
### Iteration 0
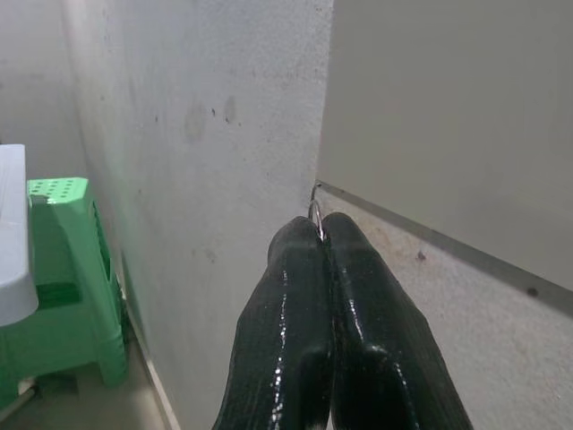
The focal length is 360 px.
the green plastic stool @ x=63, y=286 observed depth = 88.5 centimeters
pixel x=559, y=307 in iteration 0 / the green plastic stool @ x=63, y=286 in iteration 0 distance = 99.2 centimeters

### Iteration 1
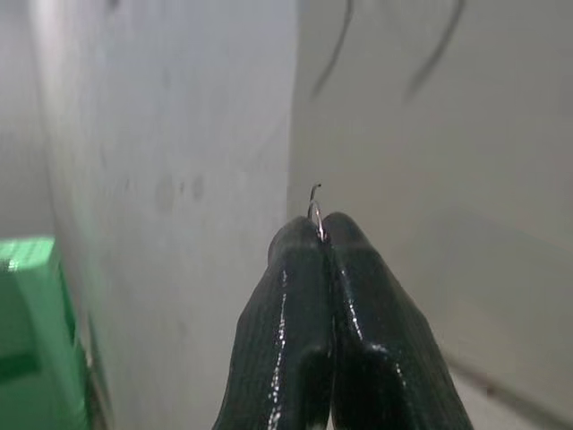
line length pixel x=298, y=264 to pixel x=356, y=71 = 14.5 centimeters
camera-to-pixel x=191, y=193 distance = 39.3 centimeters
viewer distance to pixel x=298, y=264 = 7.2 centimeters
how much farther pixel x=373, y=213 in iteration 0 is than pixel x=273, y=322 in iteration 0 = 15.8 centimeters
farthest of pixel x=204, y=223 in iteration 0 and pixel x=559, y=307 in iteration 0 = Pixel x=204, y=223 in iteration 0

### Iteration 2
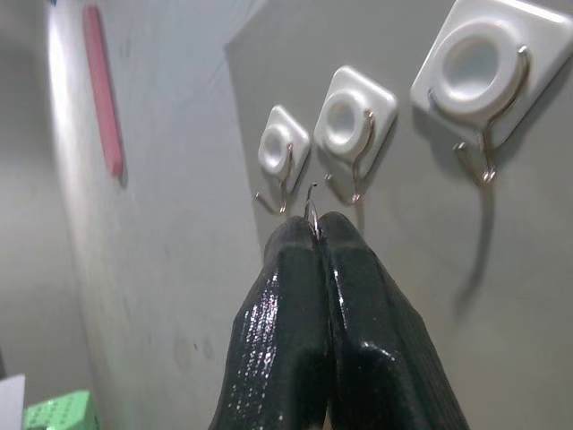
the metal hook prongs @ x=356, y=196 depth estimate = 18.2 centimeters
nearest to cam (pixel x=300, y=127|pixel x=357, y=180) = Pixel x=357, y=180
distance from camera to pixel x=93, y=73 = 63.7 centimeters

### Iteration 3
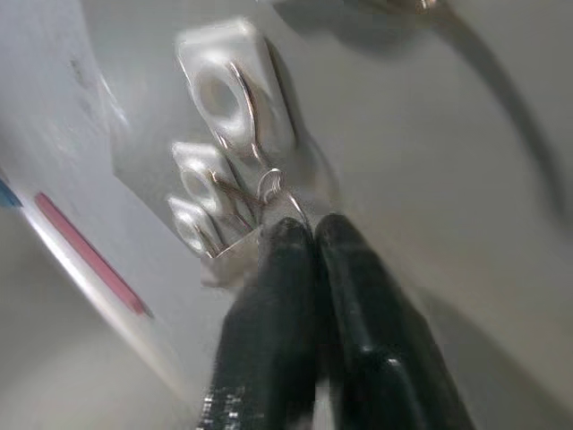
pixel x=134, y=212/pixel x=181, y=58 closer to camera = Pixel x=181, y=58

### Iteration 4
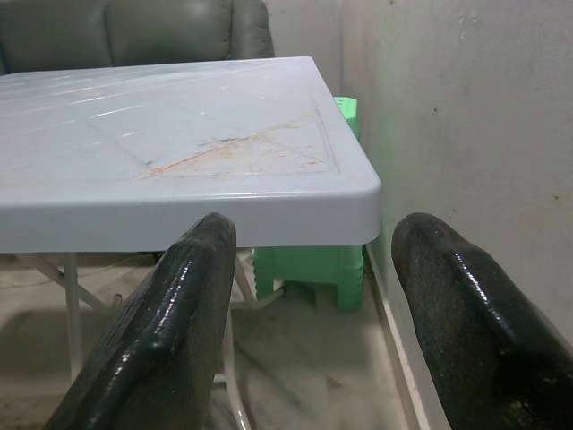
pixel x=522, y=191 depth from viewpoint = 42.1 centimeters
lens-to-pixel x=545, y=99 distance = 37.8 centimeters
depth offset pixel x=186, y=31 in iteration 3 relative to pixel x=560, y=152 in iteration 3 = 6.3 centimeters
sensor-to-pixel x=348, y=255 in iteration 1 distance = 7.3 centimeters
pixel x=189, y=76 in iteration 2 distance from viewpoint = 34.6 centimeters
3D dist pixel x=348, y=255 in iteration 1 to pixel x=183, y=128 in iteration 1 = 35.3 centimeters
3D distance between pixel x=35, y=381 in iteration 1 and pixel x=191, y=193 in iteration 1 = 81.1 centimeters
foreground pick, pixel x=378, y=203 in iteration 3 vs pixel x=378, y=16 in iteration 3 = Pixel x=378, y=16 in iteration 3
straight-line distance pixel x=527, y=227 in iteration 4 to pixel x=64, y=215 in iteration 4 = 45.9 centimeters
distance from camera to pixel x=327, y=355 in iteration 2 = 5.9 centimeters
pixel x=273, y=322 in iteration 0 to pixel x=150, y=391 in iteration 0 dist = 120.1 centimeters
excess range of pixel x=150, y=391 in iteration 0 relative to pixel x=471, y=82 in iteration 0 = 92.4 centimeters
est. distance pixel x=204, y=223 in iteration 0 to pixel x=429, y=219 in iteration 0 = 36.2 centimeters
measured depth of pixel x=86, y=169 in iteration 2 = 86.7 centimeters
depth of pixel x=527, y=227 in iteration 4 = 41.3 centimeters
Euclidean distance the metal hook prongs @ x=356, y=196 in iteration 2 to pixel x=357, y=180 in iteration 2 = 0.8 centimeters
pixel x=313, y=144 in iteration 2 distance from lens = 20.8 centimeters
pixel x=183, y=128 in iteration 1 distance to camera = 39.0 centimeters
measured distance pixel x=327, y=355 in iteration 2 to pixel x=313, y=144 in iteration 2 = 16.1 centimeters
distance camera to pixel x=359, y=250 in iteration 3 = 7.5 centimeters
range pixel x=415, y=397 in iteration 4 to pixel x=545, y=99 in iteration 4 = 67.7 centimeters
